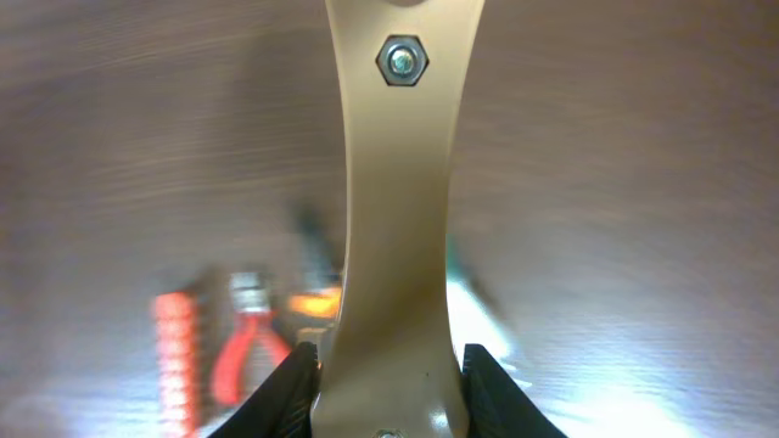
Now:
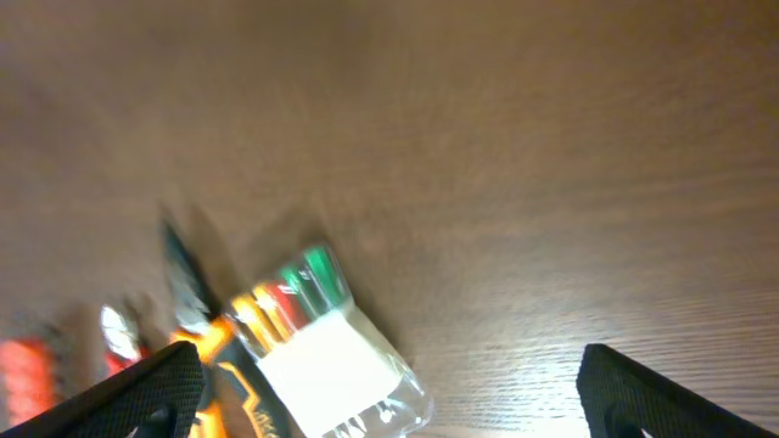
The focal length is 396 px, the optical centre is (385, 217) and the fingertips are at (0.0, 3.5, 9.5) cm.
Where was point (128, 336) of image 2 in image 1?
[256, 298]
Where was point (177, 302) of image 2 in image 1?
[305, 267]
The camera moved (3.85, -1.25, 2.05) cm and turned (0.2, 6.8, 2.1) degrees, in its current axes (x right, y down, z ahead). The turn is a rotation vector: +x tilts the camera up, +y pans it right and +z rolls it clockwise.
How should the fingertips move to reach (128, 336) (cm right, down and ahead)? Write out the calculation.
Same point in image 1: (256, 298)
Lens distortion: small
Without the rotation = (256, 298) rotated by (-0.2, -6.8, -2.1) degrees = (205, 309)
Shift in x = 205 - 128 = 77 px
Pixels from centre = 205 - 385 = -180 px
Depth = (focal length · move right - pixels from centre · move ahead) / shift = (396 · 3.85 - (-180) · 2.05) / 77 = (1524.6 - (-369)) / 77 = 1893.6 / 77 = 24.6 cm
Right of the camera ≈ -16.2 cm
Down from the camera ≈ 7.5 cm
From the fingertips = (right, down, depth) - fingertips = (-16.2, 7.5, 24.6) - (0.0, 3.5, 9.5) = (-16.2, 4.0, 15.1) cm
If I closed now, would that point be between the fingertips? no
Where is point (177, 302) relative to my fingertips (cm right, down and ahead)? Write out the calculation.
Same point in image 1: (305, 267)
Lens distortion: small
Without the rotation = (305, 267) rotated by (-0.2, -6.8, -2.1) degrees = (257, 274)
Shift in x = 257 - 177 = 80 px
Pixels from centre = 257 - 385 = -128 px
Depth = (focal length · move right - pixels from centre · move ahead) / shift = (396 · 3.85 - (-128) · 2.05) / 80 = (1524.6 - (-262.4)) / 80 = 1787 / 80 = 22.3 cm
Right of the camera = (x - centre x) · depth / focal length = (177 - 385) · 22.3 / 396 = -11.7 cm
Down from the camera = (y - centre y) · depth / focal length = (302 - 217) · 22.3 / 396 = 4.8 cm
From the fingertips = (right, down, depth) - fingertips = (-11.7, 4.8, 22.3) - (0.0, 3.5, 9.5) = (-11.7, 1.3, 12.8) cm
If I closed now, would that point be between the fingertips? no
